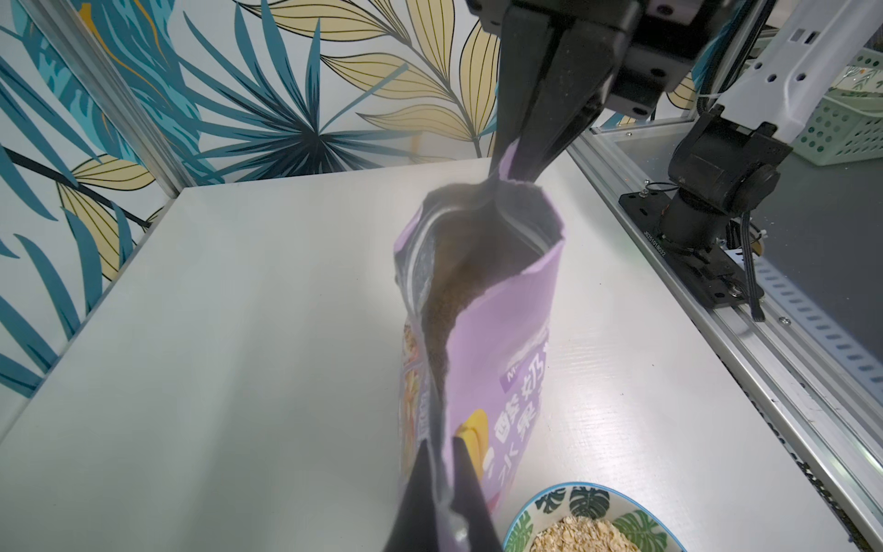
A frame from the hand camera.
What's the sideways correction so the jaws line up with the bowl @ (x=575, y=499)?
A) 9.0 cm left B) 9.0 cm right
B
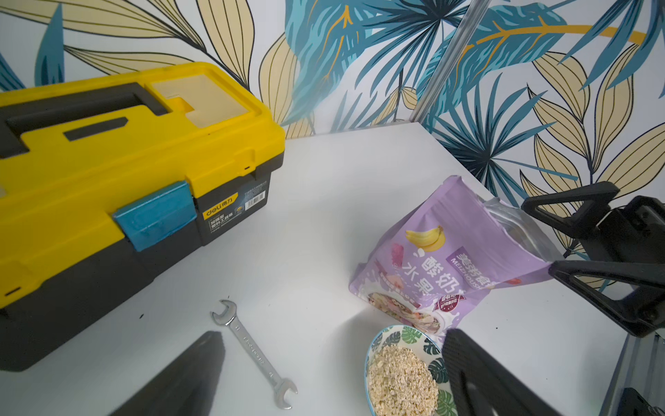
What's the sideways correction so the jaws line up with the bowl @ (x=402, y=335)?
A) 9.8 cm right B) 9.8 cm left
A
